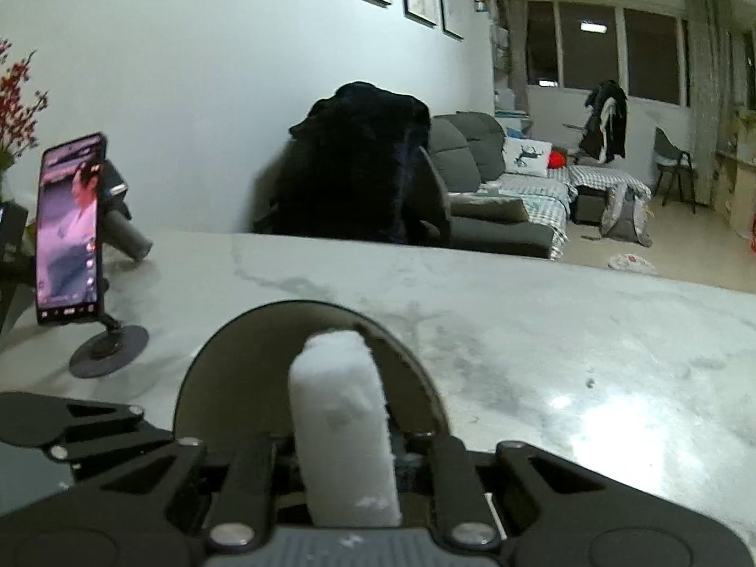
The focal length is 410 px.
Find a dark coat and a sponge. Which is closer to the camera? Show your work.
Dark coat: pixel (359, 167), depth ~ 103.2 cm
Sponge: pixel (343, 432), depth ~ 7.8 cm
Comparison: 7.8 < 103.2
Closer to the camera: sponge
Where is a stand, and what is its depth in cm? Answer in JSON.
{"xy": [109, 351], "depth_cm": 34.6}
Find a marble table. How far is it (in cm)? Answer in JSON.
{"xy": [563, 332], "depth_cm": 31.4}
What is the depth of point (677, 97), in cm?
292.2
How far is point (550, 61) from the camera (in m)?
3.569
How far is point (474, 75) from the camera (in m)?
2.987
